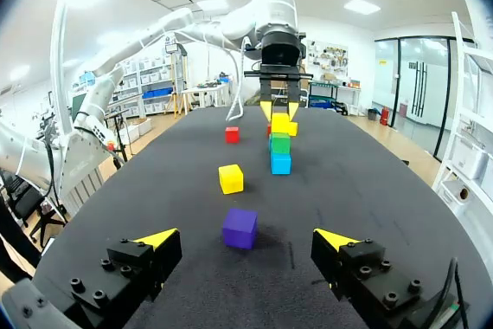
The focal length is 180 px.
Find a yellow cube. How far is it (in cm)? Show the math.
Location: (231, 176)
Edge pixels: (229, 165), (233, 192)
Size in pixels = √((233 − 229)² + (192 − 165)²) = 27 px
Physical size ≈ 4.1 cm
Distance from the camera = focal length × physical size ÷ size in pixels = 180 × 4.1 ÷ 27 = 27.3 cm
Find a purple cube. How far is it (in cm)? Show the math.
Location: (240, 222)
Edge pixels: (223, 225), (256, 231)
Size in pixels = √((256 − 223)² + (231 − 225)²) = 34 px
Physical size ≈ 3.2 cm
Distance from the camera = focal length × physical size ÷ size in pixels = 180 × 3.2 ÷ 34 = 16.9 cm
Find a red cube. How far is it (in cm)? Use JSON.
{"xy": [233, 131], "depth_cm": 42.7}
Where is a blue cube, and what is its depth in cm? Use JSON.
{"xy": [280, 161], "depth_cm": 29.9}
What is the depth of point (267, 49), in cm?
26.9
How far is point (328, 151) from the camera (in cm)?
39.5
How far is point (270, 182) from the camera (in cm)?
29.0
